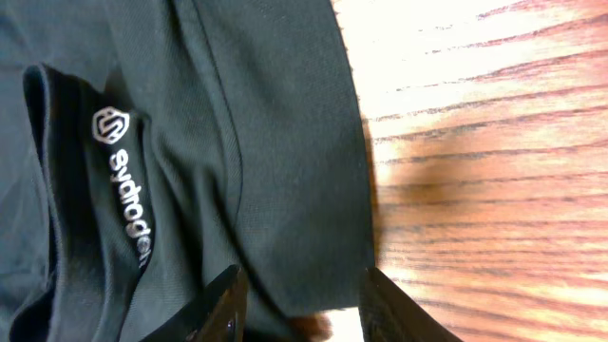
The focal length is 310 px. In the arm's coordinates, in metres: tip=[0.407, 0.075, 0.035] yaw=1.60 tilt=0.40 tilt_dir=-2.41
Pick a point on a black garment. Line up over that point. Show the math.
Black garment: pixel (222, 71)
Going straight down, the gripper lands at: (326, 237)
Error right in the picture ≈ -0.048 m
Error up in the picture ≈ 0.072 m
Picture right, in the arm's axes = (cos(yaw), sin(yaw)) = (cos(1.60), sin(1.60)) = (-0.029, 1.000)
Picture up, in the arm's axes = (-sin(yaw), cos(yaw)) = (-1.000, -0.029)
Move = error right · picture right + error up · picture up = -0.048 · (-0.029, 1.000) + 0.072 · (-1.000, -0.029) = (-0.071, -0.050) m
Goal = tip + move = (0.407, 0.075) + (-0.071, -0.050) = (0.336, 0.025) m
Distance to move = √((-0.071)² + (-0.050)²) = 0.087 m
Lined up already (within 0.02 m)? 0.087 ≥ 0.02, so no
